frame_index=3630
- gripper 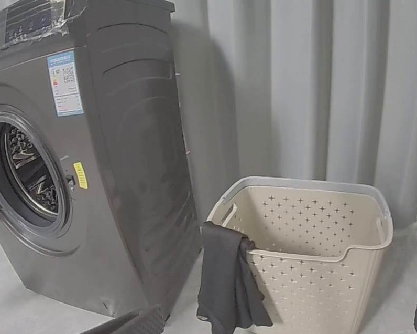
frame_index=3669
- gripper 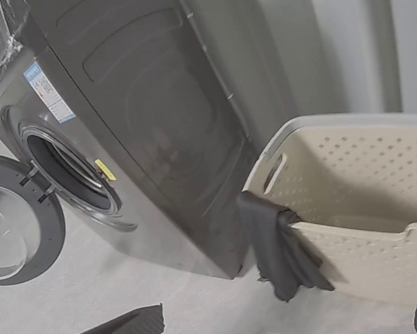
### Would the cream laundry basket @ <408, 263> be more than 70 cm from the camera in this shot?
No

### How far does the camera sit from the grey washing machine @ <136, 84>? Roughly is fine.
~54 cm

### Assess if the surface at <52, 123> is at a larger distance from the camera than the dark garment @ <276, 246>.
Yes

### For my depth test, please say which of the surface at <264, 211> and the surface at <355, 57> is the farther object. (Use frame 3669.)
The surface at <355, 57>

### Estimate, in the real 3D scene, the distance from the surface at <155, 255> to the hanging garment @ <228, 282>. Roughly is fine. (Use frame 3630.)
~26 cm

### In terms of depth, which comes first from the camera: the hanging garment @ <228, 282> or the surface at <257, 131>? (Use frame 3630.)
The hanging garment @ <228, 282>

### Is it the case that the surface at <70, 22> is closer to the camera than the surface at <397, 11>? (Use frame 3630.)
Yes

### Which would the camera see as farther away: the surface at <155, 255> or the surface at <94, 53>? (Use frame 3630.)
The surface at <155, 255>

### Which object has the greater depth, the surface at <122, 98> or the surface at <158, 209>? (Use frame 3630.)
The surface at <158, 209>

